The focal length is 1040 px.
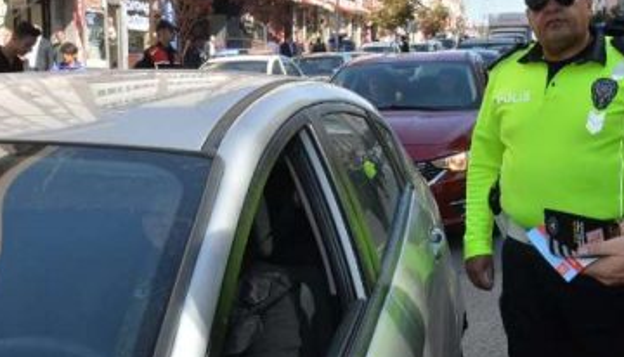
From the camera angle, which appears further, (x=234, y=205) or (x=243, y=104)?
(x=243, y=104)

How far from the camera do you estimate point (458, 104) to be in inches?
355

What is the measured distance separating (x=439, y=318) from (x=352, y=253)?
24.5 inches

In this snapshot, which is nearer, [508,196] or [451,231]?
[508,196]

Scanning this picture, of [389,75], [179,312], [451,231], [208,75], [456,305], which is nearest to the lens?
[179,312]

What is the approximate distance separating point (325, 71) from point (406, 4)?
56986mm

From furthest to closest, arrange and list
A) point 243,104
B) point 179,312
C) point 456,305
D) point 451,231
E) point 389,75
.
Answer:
point 389,75 → point 451,231 → point 456,305 → point 243,104 → point 179,312

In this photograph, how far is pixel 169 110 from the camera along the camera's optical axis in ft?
7.65

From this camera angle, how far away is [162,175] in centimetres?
203

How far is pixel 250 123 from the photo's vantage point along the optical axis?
225 centimetres

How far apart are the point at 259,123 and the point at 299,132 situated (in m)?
0.31

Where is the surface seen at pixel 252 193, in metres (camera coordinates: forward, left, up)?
(2.06, 0.11, -0.03)

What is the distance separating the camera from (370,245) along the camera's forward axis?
111 inches

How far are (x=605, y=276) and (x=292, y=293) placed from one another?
867mm

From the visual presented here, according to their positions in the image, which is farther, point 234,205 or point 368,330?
point 368,330

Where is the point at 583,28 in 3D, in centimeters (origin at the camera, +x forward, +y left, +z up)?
(327, -87, 48)

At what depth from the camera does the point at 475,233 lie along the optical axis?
3.67 metres

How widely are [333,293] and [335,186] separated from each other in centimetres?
28

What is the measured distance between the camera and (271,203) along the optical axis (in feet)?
8.57

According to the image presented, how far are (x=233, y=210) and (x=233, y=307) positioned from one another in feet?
1.47

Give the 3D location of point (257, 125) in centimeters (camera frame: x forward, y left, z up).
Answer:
(226, 11, 11)

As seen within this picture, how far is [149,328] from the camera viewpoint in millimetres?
1734

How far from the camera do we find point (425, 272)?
3216 millimetres
